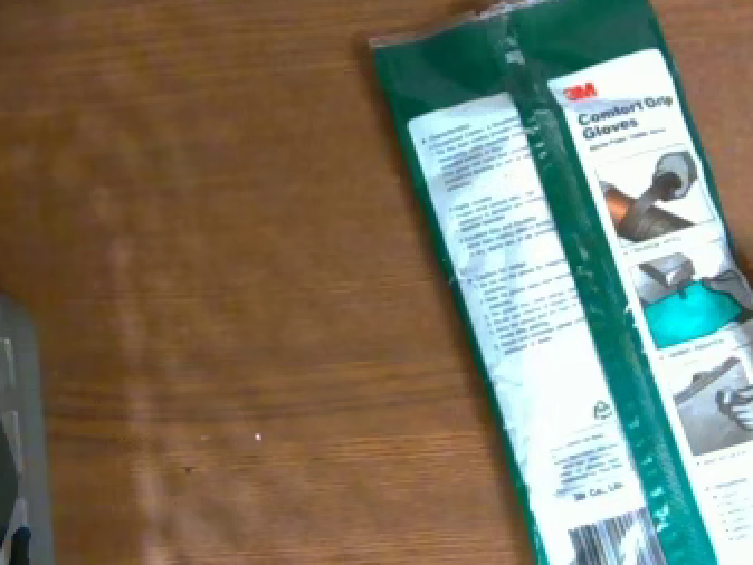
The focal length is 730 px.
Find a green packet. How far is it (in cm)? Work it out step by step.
Pixel: (555, 161)
Edge pixels: (475, 351), (736, 266)
Span in the image = √((736 − 475)² + (351 − 266)²) = 274 px
Physical span ≈ 12.5 cm
Distance from the camera = focal length × physical span ÷ span in the image = 730 × 12.5 ÷ 274 = 33.3 cm
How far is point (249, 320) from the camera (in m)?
0.35
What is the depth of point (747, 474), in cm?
31.5
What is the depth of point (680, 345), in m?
0.32
